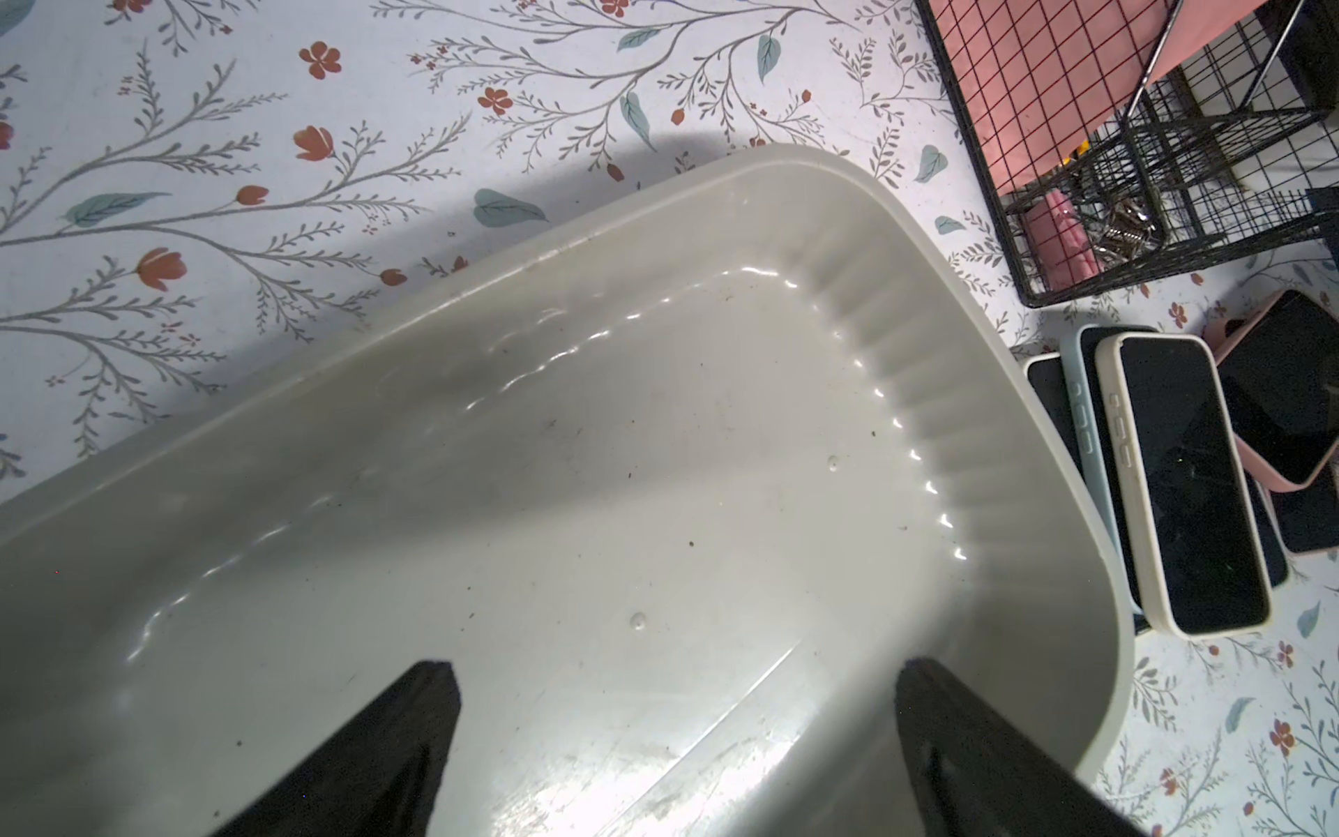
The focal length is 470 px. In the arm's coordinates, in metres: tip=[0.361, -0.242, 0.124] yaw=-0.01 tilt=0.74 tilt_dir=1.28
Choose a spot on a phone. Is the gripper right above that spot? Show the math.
Phone: at (1201, 573)
Where the gripper would land: (606, 611)
Offset right in the image: about 0.305 m
Offset up in the image: about 0.009 m
Image right, in the arm's axes = (cos(yaw), sin(yaw)) = (cos(-0.01), sin(-0.01)) = (1.000, -0.010)
Image up, in the arm's axes = (-sin(yaw), cos(yaw)) = (0.010, 1.000)
Move = offset right * image right + offset up * image up = 0.305 * (1.000, -0.010) + 0.009 * (0.010, 1.000) = (0.305, 0.006) m
Goal = tip + move = (0.361, -0.242) + (0.305, 0.006) = (0.666, -0.236) m
Distance to move = sqrt(0.305^2 + 0.006^2) = 0.305 m
Lined up (within 0.02 m)? 0.305 >= 0.02, so no
